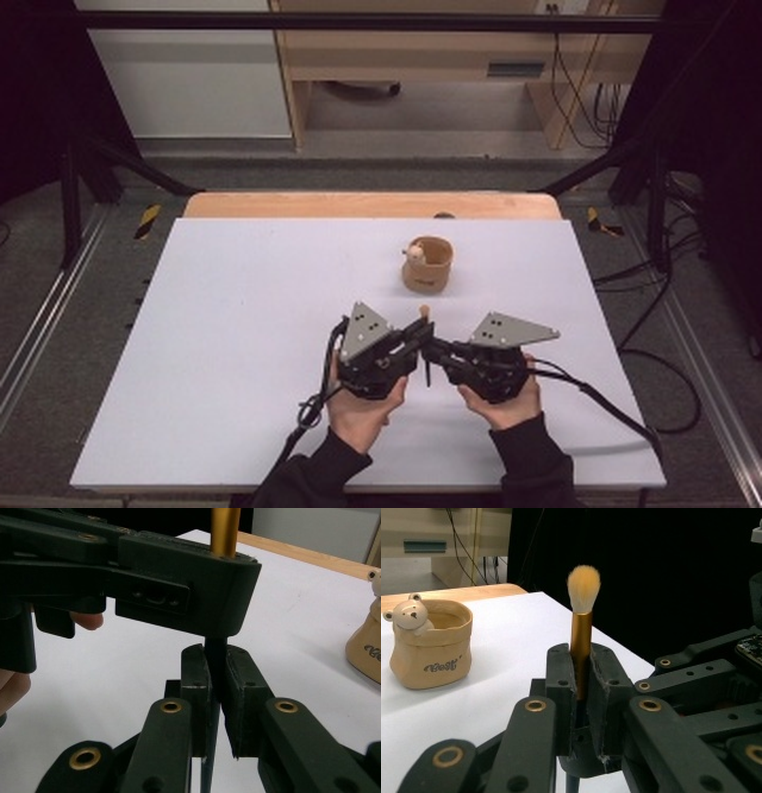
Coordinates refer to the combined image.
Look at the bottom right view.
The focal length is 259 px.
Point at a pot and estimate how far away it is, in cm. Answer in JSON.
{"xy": [430, 651], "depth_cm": 25.5}
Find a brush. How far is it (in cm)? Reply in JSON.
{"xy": [581, 635], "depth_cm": 9.5}
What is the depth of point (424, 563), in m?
2.111
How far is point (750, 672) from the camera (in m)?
0.122
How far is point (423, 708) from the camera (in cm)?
26.3
